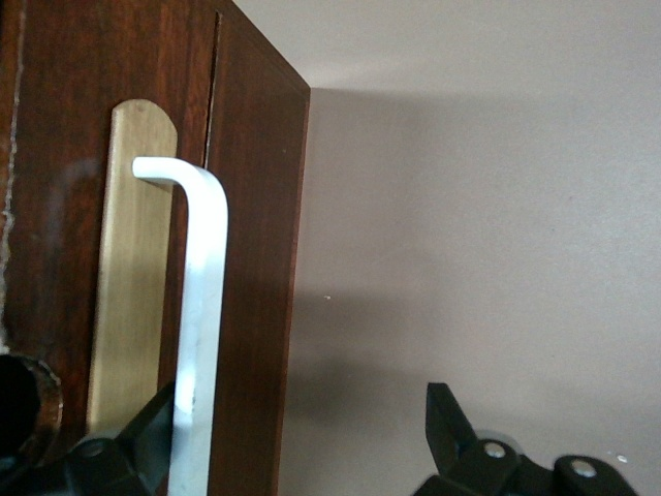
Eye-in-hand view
Operator: The white handle: left or right of the hand?
Robot: left
Operator: up or down in the cam view to aim at the white handle
Robot: up
